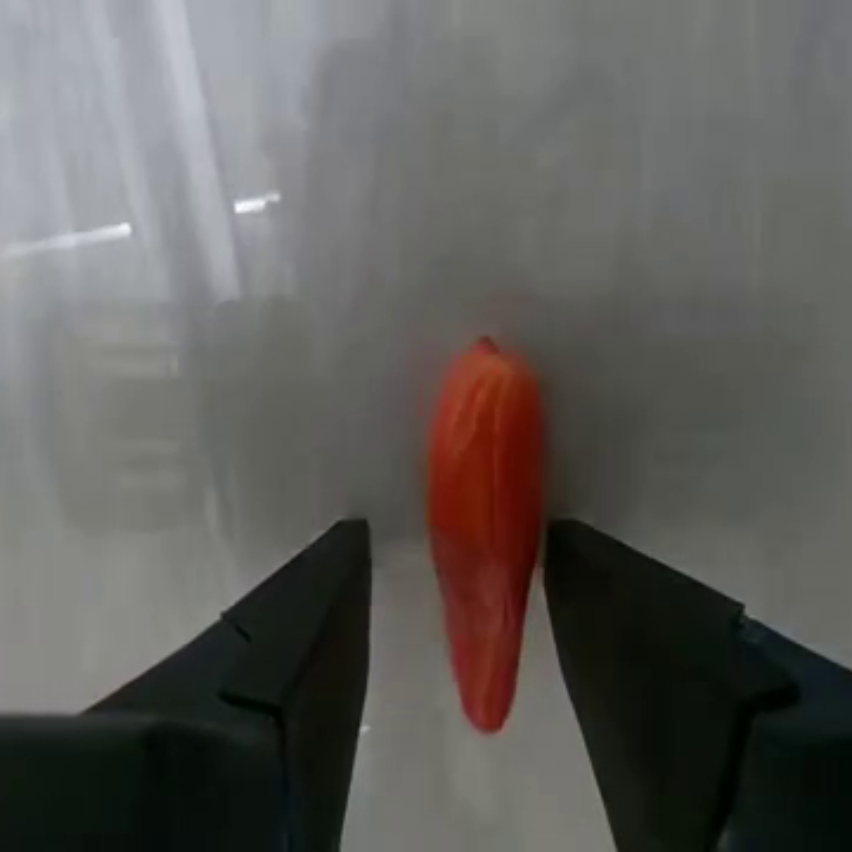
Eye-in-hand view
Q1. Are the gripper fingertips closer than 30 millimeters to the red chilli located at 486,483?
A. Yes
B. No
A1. A

